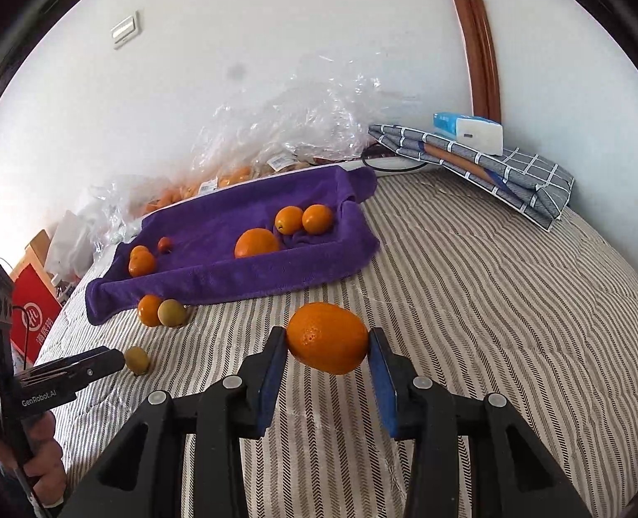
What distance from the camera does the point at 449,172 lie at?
0.372 m

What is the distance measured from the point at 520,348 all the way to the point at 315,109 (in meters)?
0.462

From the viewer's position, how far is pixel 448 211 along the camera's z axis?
10.85 inches

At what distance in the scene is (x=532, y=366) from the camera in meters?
0.112

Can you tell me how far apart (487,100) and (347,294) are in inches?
23.65

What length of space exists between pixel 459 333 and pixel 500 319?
1.48 inches

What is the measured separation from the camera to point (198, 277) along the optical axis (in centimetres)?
21.4

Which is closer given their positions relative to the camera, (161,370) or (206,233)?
(161,370)

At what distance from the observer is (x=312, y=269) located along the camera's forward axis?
0.204 m

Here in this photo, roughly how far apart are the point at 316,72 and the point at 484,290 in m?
0.480

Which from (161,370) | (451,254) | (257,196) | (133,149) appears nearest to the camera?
(161,370)

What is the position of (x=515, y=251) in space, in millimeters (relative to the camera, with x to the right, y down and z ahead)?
(192, -10, 197)

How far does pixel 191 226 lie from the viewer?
37.5cm

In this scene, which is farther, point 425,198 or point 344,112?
point 344,112

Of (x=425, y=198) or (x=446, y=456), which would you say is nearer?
(x=446, y=456)

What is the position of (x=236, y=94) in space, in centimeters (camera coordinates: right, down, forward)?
(-17.7, -35.2, 44.3)

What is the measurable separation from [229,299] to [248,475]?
15.3 cm

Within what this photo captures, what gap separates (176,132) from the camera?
0.472 m

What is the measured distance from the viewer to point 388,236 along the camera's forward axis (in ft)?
0.840

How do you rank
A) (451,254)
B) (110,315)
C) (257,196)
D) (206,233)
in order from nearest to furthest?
(451,254) < (110,315) < (206,233) < (257,196)

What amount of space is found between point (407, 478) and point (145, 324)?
25.2 cm

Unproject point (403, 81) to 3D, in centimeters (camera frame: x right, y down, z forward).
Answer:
(18.0, -39.5, 44.2)

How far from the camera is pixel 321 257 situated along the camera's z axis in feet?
0.655
